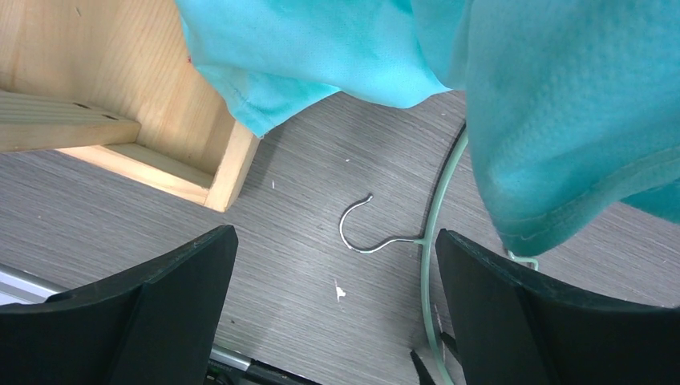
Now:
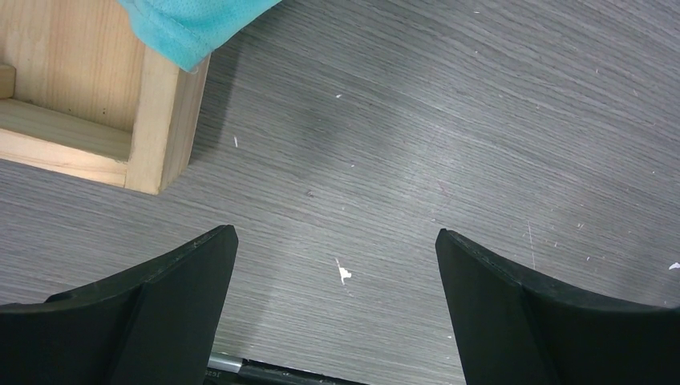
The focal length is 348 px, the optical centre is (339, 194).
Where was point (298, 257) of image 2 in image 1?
[306, 275]
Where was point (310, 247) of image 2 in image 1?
[316, 268]
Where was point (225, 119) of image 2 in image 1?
[268, 169]
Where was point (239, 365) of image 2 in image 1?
[247, 364]
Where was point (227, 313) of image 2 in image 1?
[246, 316]
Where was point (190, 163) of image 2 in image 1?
[239, 196]
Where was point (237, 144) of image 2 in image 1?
[274, 187]
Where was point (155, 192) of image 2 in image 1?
[223, 210]
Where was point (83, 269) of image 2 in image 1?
hidden
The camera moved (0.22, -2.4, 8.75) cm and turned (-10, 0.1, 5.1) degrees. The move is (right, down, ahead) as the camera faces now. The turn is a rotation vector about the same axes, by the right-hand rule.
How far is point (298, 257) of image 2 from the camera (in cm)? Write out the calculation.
Same point in image 1: (306, 275)
Lens distortion: small
Without the rotation = (306, 275) rotated by (10, -0.1, -5.1) degrees = (311, 215)
Shift in y = 215 - 257 = -42 px
Pixels from centre = 215 - 194 = 21 px
Depth = (focal length × move down - pixels from centre × move ahead) / shift = (348 × (-2.4) - 21 × 8.75) / (-42) = (-835.2 - 183.75) / (-42) = -1018.95 / (-42) = 24.3 cm
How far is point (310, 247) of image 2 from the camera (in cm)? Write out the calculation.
Same point in image 1: (316, 268)
Lens distortion: small
Without the rotation = (316, 268) rotated by (10, -0.1, -5.1) degrees = (320, 208)
Shift in y = 208 - 247 = -39 px
Pixels from centre = 208 - 194 = 14 px
Depth = (focal length × move down - pixels from centre × move ahead) / shift = (348 × (-2.4) - 14 × 8.75) / (-39) = (-835.2 - 122.5) / (-39) = -957.7 / (-39) = 24.6 cm
